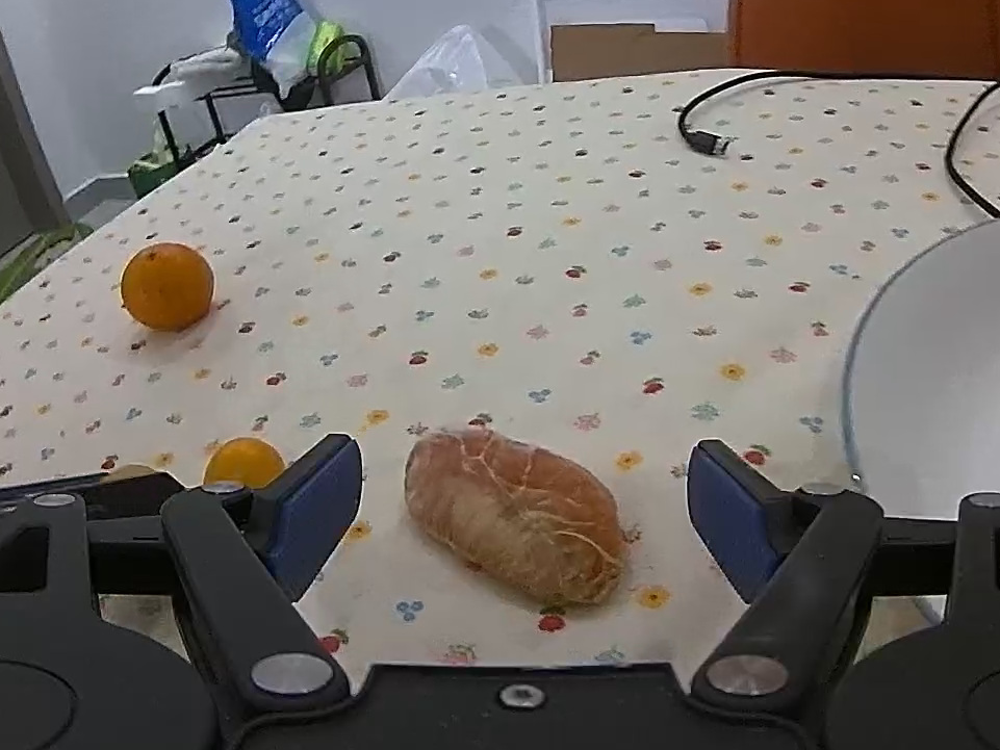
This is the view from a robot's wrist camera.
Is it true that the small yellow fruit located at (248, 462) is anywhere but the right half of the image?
yes

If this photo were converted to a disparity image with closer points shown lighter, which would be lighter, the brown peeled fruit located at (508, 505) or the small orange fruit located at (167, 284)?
the brown peeled fruit

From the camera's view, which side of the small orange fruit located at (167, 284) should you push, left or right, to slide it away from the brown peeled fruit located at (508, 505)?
right

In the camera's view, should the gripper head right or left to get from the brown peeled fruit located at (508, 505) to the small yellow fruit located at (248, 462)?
left

